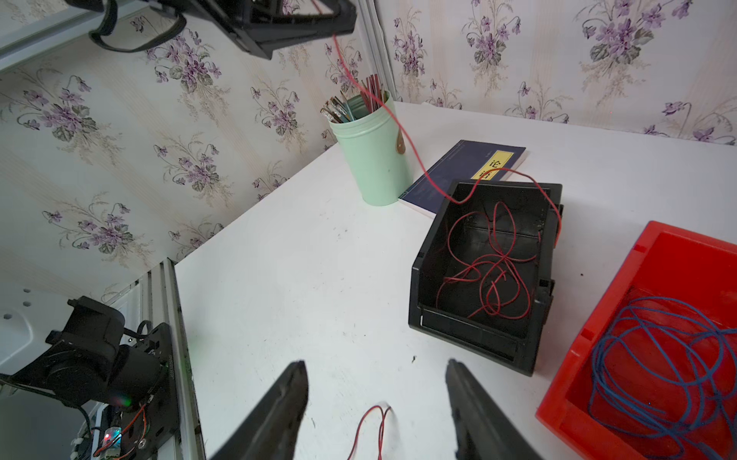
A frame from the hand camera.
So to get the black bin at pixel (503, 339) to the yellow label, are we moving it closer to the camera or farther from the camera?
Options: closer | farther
farther
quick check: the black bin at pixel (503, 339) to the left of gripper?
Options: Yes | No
No
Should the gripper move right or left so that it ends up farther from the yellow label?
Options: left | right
left
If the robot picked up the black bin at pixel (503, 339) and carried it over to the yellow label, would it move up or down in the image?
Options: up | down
up
